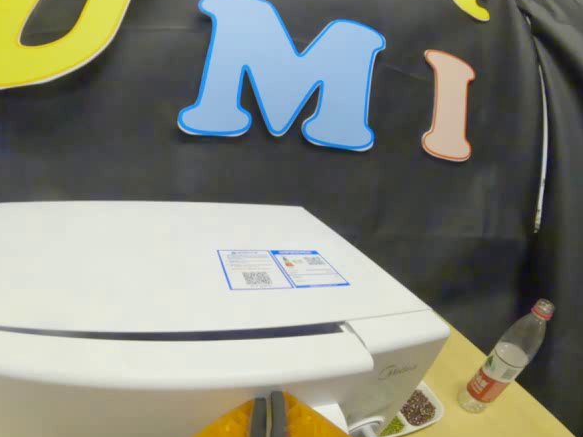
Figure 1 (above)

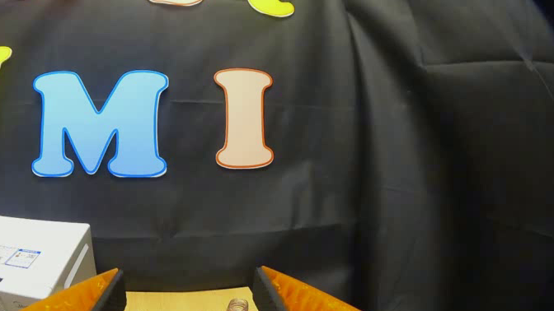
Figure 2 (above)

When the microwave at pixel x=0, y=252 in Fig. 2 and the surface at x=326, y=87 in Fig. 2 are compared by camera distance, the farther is the surface at x=326, y=87 in Fig. 2.
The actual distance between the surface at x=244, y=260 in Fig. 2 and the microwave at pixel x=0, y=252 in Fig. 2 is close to 0.578 m.
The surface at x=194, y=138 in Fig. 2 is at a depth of 0.608 m.
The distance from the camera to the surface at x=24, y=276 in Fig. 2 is 0.189 m.
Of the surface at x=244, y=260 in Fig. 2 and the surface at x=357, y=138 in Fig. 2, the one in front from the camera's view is the surface at x=244, y=260 in Fig. 2.
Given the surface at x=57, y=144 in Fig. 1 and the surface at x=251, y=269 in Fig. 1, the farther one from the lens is the surface at x=57, y=144 in Fig. 1.
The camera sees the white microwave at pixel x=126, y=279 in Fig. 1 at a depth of 0.190 m.
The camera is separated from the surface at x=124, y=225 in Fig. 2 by 0.523 m.
